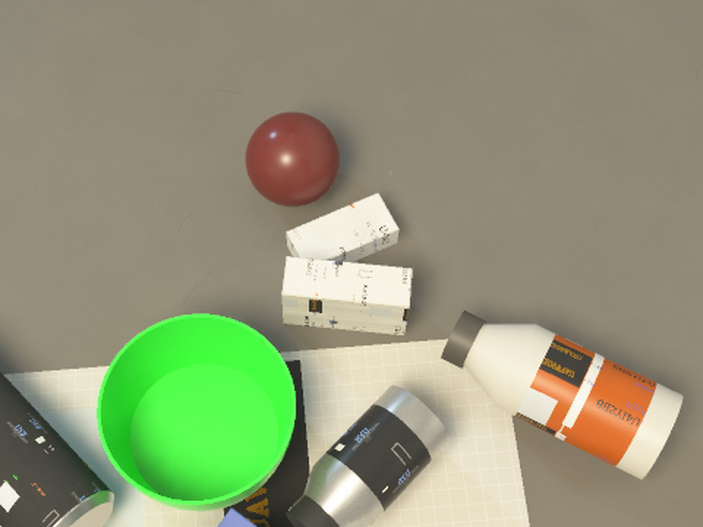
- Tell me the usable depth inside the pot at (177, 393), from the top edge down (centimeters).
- approximately 5.0 cm
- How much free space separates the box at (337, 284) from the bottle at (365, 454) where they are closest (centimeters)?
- approximately 4.1 cm
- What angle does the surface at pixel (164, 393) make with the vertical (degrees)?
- approximately 90°
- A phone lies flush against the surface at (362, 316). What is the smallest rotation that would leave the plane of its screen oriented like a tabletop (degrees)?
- approximately 90°
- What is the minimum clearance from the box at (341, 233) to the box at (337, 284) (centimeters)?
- approximately 0.4 cm
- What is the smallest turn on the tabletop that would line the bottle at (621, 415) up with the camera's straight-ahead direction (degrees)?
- approximately 66°
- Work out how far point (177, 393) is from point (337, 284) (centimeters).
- approximately 11.0 cm
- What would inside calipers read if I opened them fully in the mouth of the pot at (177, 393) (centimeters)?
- approximately 9.9 cm
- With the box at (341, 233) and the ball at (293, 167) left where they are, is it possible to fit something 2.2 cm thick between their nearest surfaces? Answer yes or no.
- no
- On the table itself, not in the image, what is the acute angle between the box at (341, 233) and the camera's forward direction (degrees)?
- approximately 60°
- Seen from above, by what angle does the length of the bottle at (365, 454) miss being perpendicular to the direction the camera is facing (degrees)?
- approximately 47°
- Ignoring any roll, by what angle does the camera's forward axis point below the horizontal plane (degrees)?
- approximately 65°
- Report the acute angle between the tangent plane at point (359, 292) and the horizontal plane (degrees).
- approximately 0°
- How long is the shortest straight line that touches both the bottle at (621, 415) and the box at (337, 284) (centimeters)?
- approximately 2.6 cm
